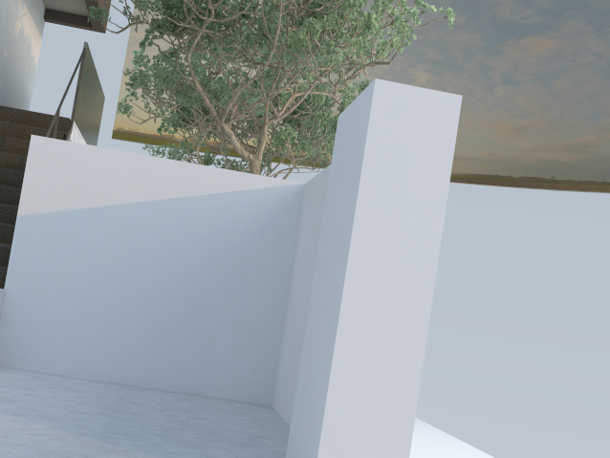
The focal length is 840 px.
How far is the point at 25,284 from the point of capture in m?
8.02

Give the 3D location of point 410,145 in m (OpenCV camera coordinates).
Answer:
(0.56, -0.44, 4.53)

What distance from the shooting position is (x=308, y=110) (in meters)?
16.3

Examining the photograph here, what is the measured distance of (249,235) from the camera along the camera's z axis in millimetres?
8395

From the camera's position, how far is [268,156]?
17.0m

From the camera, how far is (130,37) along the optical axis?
2282 centimetres

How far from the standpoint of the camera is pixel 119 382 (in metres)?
8.08

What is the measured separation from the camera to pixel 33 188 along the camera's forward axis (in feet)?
26.5

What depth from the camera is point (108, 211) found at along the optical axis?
819 centimetres

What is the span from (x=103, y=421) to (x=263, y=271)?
294 cm

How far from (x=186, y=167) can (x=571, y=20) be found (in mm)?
15159

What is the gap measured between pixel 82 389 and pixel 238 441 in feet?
6.64

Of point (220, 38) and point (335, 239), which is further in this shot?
point (220, 38)

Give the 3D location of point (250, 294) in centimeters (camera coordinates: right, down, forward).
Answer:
(-54, 65, 836)

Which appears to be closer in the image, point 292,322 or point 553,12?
point 292,322

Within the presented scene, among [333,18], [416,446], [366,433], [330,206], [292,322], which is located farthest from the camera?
[416,446]

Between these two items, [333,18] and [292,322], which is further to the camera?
[333,18]

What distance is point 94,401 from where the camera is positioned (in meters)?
6.67

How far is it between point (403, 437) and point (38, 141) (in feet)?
17.1

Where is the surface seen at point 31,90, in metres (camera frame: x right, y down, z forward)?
(-4.43, -2.24, 13.65)

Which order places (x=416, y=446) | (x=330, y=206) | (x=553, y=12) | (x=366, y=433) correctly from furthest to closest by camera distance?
(x=553, y=12)
(x=416, y=446)
(x=330, y=206)
(x=366, y=433)

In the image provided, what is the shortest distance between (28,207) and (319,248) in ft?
12.8

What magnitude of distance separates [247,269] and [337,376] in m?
4.08
